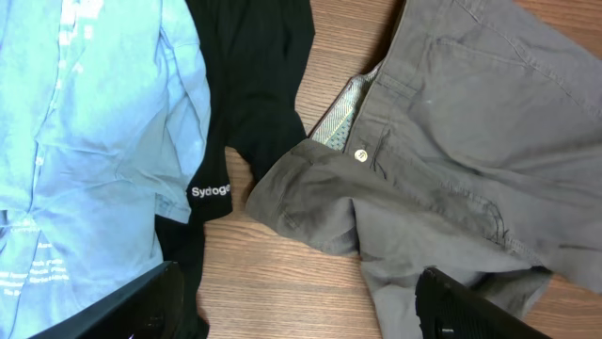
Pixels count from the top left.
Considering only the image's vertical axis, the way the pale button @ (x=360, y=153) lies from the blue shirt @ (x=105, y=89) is down.
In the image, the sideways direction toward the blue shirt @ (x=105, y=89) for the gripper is left.
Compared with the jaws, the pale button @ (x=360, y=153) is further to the right in the image.
